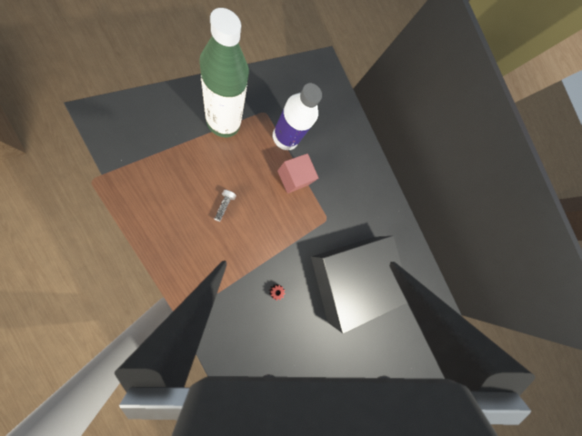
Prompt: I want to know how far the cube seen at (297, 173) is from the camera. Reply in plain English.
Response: Close to 380 mm.

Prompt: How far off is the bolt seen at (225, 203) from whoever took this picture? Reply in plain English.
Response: About 367 mm from the camera.

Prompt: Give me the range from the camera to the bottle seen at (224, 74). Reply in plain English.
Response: The depth is 259 mm.

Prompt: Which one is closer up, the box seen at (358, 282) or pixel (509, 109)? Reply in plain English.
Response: Looks like the box seen at (358, 282).

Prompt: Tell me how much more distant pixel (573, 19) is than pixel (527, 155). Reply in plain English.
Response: Something like 873 mm.

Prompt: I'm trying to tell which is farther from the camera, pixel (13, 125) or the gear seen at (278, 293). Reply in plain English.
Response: That's pixel (13, 125).

